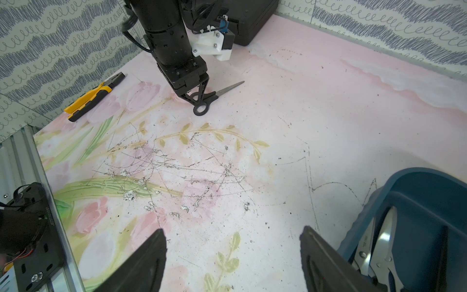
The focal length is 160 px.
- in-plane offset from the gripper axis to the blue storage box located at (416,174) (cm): right: 23.7 and down: 4.0
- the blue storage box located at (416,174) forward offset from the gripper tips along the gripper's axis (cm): 11.0
